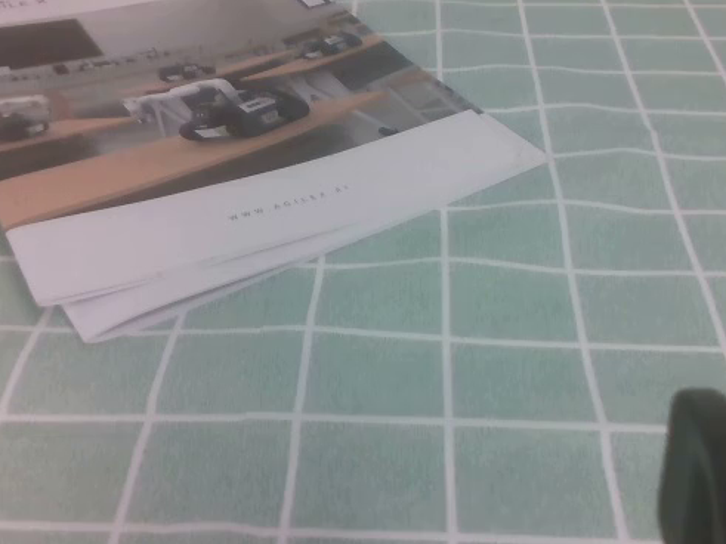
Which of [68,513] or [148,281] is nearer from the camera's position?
[68,513]

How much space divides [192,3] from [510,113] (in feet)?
0.66

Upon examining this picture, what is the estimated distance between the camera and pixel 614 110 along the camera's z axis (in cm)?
42.2

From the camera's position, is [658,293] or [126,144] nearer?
[658,293]

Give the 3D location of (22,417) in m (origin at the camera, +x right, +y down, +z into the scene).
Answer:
(-0.105, 0.045, 0.280)

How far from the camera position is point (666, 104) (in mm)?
425

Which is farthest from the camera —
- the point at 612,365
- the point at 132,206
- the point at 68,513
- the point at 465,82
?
the point at 465,82

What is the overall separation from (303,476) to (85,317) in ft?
0.35

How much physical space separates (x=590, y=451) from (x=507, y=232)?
4.36 inches

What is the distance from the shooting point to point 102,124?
409 millimetres

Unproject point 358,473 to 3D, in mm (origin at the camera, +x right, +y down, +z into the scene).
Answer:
(-1, 59, 261)

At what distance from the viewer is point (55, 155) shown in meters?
0.39

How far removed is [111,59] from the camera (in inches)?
17.99

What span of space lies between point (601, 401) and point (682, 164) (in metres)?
0.15

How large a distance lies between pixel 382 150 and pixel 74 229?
0.431ft

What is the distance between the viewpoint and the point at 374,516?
248mm

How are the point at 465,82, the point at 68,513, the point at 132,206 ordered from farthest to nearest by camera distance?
the point at 465,82 → the point at 132,206 → the point at 68,513

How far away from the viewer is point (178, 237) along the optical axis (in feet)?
1.13

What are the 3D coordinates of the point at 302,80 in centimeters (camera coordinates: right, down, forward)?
(-3.0, -9.4, 43.9)

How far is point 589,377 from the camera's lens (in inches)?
11.47

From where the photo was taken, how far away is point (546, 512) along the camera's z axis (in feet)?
0.82

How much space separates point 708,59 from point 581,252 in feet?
0.59

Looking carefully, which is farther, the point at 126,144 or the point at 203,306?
the point at 126,144
